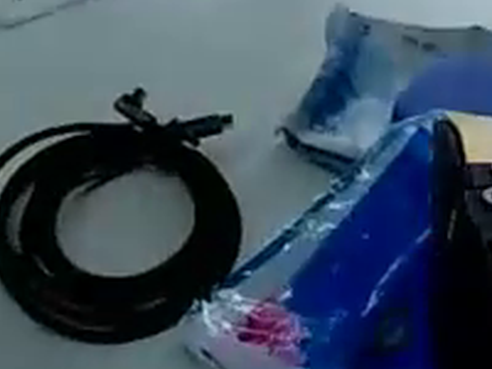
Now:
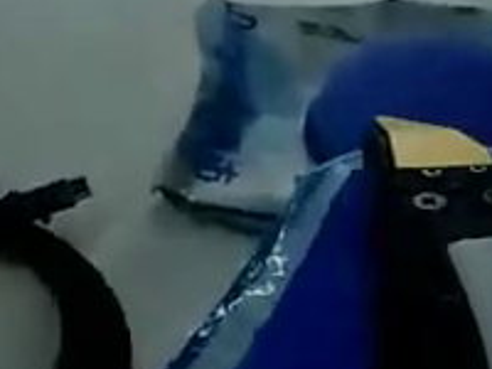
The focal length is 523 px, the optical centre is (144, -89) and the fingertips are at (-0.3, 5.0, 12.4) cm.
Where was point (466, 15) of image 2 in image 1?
out of view
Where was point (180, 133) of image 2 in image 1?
[304, 94]
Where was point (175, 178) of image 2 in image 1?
[295, 124]
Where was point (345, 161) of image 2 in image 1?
[413, 122]
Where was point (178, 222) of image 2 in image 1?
[291, 157]
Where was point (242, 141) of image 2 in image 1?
[346, 109]
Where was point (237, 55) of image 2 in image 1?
[353, 49]
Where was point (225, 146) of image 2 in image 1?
[334, 111]
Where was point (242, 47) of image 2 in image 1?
[357, 45]
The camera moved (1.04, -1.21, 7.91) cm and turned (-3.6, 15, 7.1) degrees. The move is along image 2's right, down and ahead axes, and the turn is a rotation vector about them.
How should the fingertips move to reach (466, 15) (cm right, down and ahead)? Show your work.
Match in image 1: out of view, so can't triangulate
Depth: about 21.8 cm
Right of the camera: about 15.8 cm
Down from the camera: about 5.2 cm
From the fingertips = (right, down, depth) - fingertips = (15.8, 5.2, 21.8) - (-0.3, 5.0, 12.4) = (16.1, 0.2, 9.4) cm
Between the fingers? no
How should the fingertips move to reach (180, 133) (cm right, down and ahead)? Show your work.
Match in image 1: (304, 94)
Lens distortion: significant, but it mostly cancels in the depth
Without the rotation = (304, 94) rotated by (3.6, -15, -7.1) degrees = (179, 39)
Shift in y = 39 - 133 = -94 px
Pixels from centre = 39 - (-89) = 128 px
Depth = (focal length * move down - pixels from centre * move ahead) / shift = (523 * (-1.21) - 128 * 7.91) / (-94) = (-632.83 - 1012.48) / (-94) = -1645.31 / (-94) = 17.5 cm
Right of the camera: about 1.3 cm
Down from the camera: about 7.9 cm
From the fingertips = (right, down, depth) - fingertips = (1.3, 7.9, 17.5) - (-0.3, 5.0, 12.4) = (1.6, 2.9, 5.1) cm
Between the fingers? no
